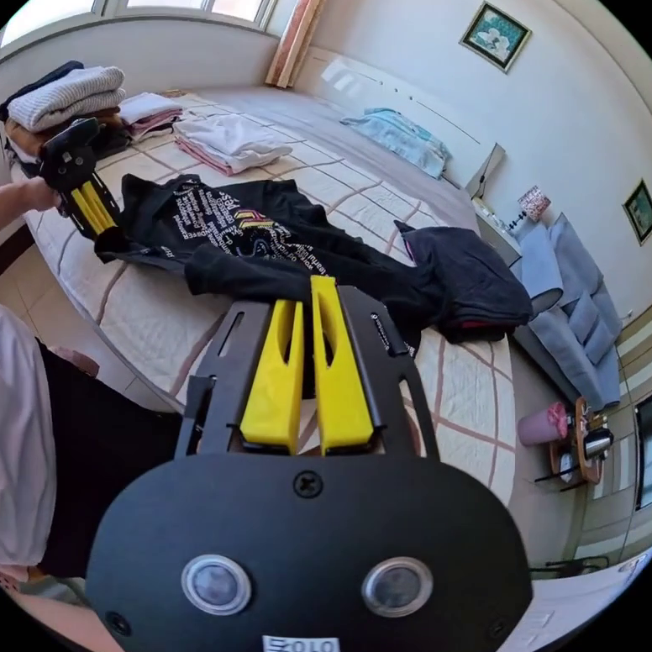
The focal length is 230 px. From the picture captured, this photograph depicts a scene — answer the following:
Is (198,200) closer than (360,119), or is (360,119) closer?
(198,200)

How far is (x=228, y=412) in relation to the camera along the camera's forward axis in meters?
0.06

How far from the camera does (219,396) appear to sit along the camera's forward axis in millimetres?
67

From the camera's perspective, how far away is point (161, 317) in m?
0.30

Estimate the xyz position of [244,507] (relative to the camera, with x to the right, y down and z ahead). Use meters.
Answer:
(-0.017, 0.041, 0.042)

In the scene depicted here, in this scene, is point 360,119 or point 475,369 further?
point 360,119

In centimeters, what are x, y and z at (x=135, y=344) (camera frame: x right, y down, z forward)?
(-29.5, 3.4, 29.2)

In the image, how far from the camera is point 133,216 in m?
0.32

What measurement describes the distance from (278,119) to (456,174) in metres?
1.63

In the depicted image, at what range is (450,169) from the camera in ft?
5.37

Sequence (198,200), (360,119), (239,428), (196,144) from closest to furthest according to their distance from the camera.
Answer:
(239,428), (198,200), (196,144), (360,119)

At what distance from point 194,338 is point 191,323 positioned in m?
0.02

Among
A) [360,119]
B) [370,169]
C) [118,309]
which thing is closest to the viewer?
[118,309]

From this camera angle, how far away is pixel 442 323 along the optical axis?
0.49 meters

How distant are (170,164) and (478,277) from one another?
2.917 ft

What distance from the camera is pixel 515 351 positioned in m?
1.68

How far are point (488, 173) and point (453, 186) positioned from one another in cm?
56.0

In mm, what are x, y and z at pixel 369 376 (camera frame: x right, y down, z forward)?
(14, 17, 76)

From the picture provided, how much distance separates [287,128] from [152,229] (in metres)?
0.97

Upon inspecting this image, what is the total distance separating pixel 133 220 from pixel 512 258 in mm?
2530

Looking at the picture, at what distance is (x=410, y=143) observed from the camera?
4.462ft

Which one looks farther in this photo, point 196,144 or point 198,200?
point 196,144

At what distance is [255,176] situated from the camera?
21.88 inches
